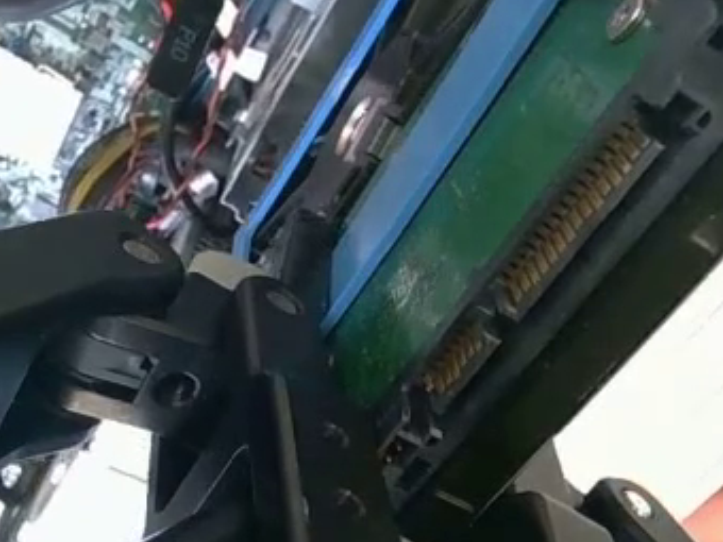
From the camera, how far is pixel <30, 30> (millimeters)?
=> 354 mm
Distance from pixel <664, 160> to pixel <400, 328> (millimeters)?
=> 41 mm
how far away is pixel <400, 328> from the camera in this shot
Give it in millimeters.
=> 115 mm
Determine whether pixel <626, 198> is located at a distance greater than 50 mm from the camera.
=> yes
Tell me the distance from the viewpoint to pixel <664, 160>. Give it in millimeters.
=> 90 mm
